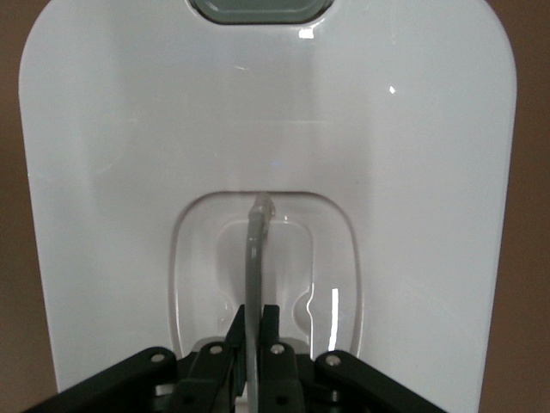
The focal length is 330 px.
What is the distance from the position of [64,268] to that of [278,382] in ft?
0.434

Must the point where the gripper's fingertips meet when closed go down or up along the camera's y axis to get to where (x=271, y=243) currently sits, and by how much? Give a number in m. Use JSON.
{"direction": "up", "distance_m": 0.047}

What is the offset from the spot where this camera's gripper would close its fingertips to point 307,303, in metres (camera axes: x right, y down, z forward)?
(0.025, -0.017, -0.004)

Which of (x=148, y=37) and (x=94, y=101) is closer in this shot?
(x=94, y=101)

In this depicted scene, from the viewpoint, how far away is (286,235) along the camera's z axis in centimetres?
15.5

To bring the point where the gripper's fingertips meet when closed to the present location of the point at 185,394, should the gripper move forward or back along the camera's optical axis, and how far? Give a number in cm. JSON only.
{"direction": "back", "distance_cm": 7.6}

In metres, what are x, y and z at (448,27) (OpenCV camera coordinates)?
(0.102, -0.109, 0.197)

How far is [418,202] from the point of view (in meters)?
0.158

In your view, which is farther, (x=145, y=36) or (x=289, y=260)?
(x=145, y=36)

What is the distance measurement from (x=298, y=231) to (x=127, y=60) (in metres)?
0.152

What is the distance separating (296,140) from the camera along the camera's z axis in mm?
147

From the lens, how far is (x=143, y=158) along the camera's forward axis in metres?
0.153

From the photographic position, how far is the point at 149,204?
0.157m

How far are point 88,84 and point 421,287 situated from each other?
8.91 inches

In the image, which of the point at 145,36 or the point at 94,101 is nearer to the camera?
the point at 94,101

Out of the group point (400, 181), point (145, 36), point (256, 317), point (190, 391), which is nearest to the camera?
point (190, 391)

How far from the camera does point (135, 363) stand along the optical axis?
10.9 centimetres

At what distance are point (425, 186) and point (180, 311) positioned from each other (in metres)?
0.135

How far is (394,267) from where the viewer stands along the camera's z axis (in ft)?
0.533

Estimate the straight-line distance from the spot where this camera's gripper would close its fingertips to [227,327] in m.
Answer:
0.016

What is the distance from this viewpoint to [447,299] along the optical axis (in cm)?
16.6

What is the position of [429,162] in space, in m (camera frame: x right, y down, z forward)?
(0.070, -0.022, 0.154)

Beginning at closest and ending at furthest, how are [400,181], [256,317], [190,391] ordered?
1. [190,391]
2. [256,317]
3. [400,181]

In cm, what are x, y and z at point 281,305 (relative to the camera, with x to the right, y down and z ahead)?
(0.2, 4.6, 16.0)

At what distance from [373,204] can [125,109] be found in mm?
122

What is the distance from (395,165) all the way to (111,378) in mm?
138

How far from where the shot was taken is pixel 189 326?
168 mm
